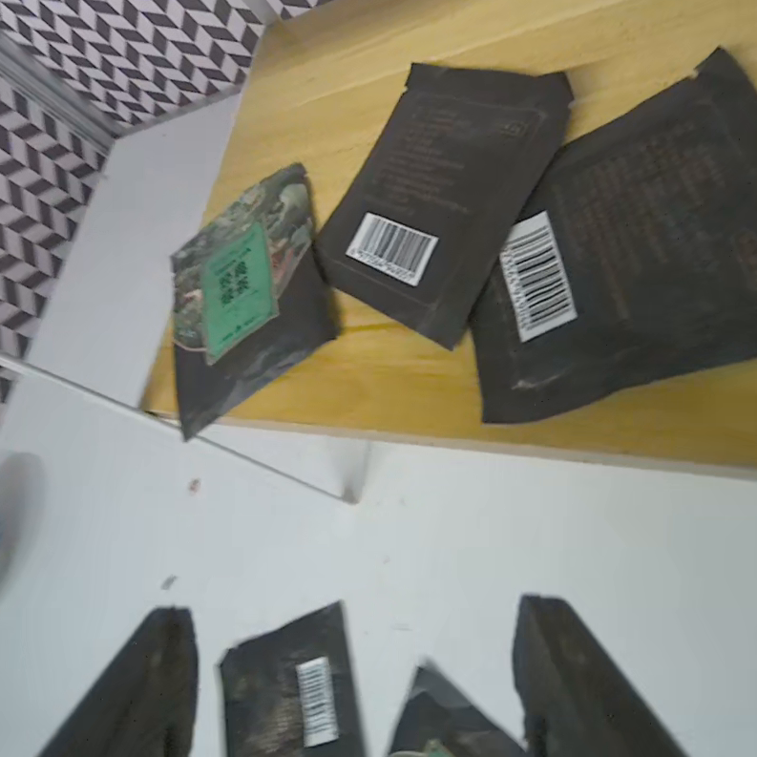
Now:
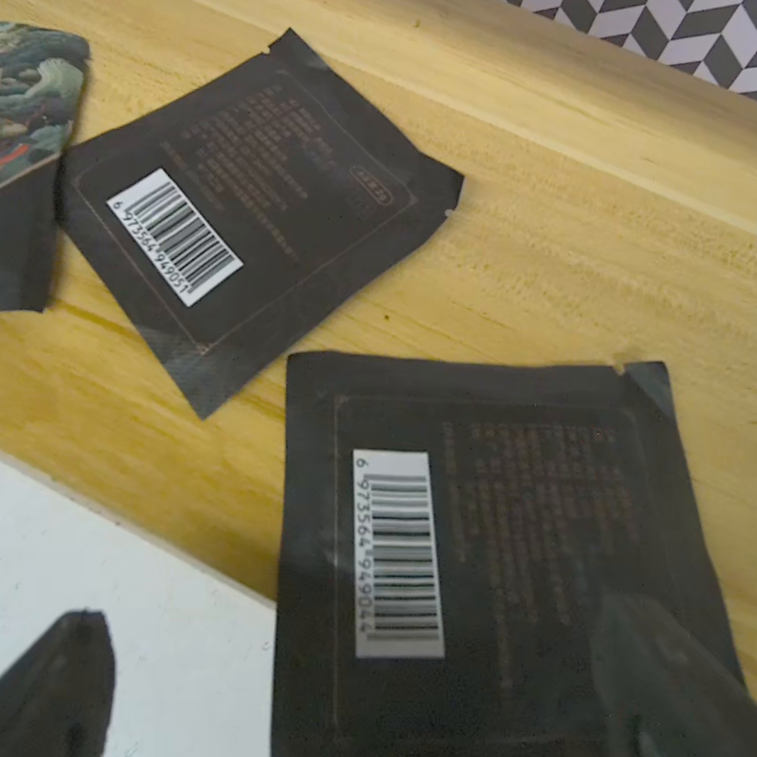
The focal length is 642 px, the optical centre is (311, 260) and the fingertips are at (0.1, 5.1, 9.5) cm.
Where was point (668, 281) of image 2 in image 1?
out of view
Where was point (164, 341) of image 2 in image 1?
[410, 315]
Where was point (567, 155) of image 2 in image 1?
out of view
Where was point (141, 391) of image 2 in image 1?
[410, 356]
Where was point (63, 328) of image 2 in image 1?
[353, 343]
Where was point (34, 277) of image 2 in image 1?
[326, 321]
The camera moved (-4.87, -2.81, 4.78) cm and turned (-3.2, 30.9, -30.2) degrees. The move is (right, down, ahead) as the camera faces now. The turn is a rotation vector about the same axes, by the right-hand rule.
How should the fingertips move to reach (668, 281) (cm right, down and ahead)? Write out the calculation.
In image 1: out of view, so can't triangulate
Depth ≈ 18.2 cm
Right of the camera = (x - centre x) · depth / focal length = (668 - 311) · 18.2 / 642 = 10.1 cm
Down from the camera = (y - centre y) · depth / focal length = (281 - 260) · 18.2 / 642 = 0.6 cm
From the fingertips = (right, down, depth) - fingertips = (10.1, 0.6, 18.2) - (0.1, 5.1, 9.5) = (10.0, -4.5, 8.7) cm
Is that point where the fingertips would close? no
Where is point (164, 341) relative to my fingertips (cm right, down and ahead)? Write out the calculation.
In image 1: (410, 315)
Lens distortion: small
With the camera's turn undone = (410, 315) rotated by (3.2, -30.9, 30.2) degrees = (31, 232)
Disparity in x = 31 - 164 = -133 px
Pixels from centre = 31 - 311 = -280 px
Depth = (focal length · move right - pixels from centre · move ahead) / disparity = (642 · (-4.87) - (-280) · 4.78) / (-133) = (-3126.54 - (-1338.4)) / (-133) = -1788.14 / (-133) = 13.4 cm
Right of the camera = (x - centre x) · depth / focal length = (164 - 311) · 13.4 / 642 = -3.1 cm
Down from the camera = (y - centre y) · depth / focal length = (341 - 260) · 13.4 / 642 = 1.7 cm
From the fingertips = (right, down, depth) - fingertips = (-3.1, 1.7, 13.4) - (0.1, 5.1, 9.5) = (-3.2, -3.4, 3.9) cm
Is that point where the fingertips would close? no
